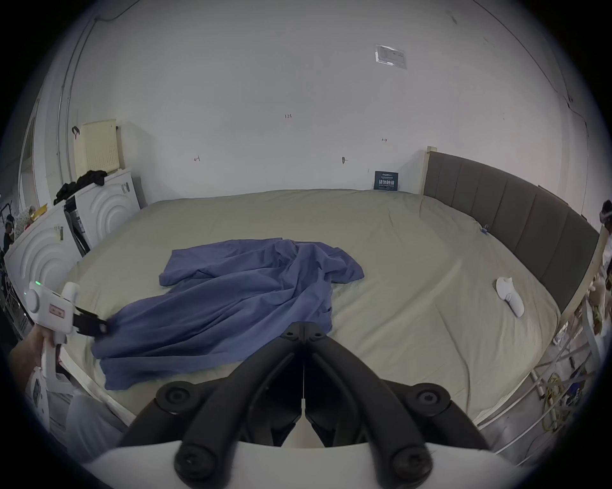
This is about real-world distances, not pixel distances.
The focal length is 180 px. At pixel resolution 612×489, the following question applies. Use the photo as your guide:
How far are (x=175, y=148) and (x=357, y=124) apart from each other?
1.24 m

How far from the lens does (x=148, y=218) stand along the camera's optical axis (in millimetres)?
769

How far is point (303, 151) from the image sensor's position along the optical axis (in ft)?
3.35

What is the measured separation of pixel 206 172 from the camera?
1.05 m

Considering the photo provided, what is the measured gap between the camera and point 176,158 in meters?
0.98

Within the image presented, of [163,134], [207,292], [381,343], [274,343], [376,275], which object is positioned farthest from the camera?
[163,134]

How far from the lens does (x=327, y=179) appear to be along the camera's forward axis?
1.11 m

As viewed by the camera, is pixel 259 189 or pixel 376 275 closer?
pixel 376 275

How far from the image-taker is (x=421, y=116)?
86.0 centimetres

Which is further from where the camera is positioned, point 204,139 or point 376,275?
point 204,139

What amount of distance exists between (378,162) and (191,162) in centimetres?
127.3

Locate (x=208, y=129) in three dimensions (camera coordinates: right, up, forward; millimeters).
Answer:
(-629, 749, 907)

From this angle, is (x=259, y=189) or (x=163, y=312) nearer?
(x=163, y=312)

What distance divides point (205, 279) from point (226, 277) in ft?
0.23

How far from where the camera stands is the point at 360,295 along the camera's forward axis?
0.35 meters

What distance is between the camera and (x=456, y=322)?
0.27 meters

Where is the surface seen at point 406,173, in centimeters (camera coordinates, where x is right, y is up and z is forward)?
(70.1, 49.6, 108.2)

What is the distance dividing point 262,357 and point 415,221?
74.3cm

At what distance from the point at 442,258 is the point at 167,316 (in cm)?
69.3

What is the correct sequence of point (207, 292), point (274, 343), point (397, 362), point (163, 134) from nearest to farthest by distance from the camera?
point (274, 343) → point (397, 362) → point (207, 292) → point (163, 134)

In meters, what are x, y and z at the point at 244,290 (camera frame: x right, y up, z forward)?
(-0.128, -0.094, 0.353)

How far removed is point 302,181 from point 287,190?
13.0 centimetres

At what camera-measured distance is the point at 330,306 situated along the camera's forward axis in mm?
320
